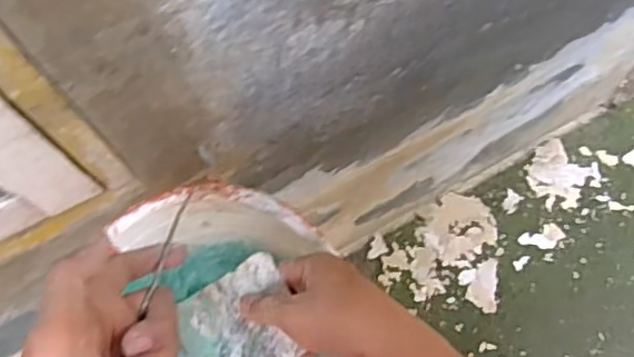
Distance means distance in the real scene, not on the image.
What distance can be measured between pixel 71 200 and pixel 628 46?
1.017 meters

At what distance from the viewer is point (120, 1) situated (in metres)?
0.438

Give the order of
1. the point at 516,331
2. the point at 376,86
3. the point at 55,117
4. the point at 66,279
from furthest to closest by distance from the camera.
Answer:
the point at 516,331
the point at 376,86
the point at 55,117
the point at 66,279

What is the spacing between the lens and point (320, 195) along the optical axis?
3.348ft

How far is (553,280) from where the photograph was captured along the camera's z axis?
1.394m

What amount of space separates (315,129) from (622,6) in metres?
0.539

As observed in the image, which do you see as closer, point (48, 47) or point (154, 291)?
point (154, 291)

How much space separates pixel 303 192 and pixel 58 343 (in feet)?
2.188

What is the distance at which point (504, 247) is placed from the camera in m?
1.411

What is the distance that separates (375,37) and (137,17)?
27.2 centimetres

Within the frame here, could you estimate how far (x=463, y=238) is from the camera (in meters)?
1.424

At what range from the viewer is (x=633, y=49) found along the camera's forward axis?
4.030ft

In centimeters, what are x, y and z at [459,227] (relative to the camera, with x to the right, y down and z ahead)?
(30.6, 10.4, 142.9)

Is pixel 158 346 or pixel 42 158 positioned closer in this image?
pixel 158 346

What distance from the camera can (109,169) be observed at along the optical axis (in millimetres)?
631

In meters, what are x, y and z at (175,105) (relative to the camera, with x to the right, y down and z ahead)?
(-0.126, -0.066, 0.586)

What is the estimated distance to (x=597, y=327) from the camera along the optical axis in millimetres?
1373

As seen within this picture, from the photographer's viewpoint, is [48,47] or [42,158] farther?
[42,158]

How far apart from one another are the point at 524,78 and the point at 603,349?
25.32 inches

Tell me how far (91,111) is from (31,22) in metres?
0.125

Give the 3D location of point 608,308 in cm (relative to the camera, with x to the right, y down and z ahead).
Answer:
(60.4, 26.8, 138.3)

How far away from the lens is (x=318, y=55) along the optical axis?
25.07 inches

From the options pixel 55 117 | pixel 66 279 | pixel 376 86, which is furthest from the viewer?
pixel 376 86
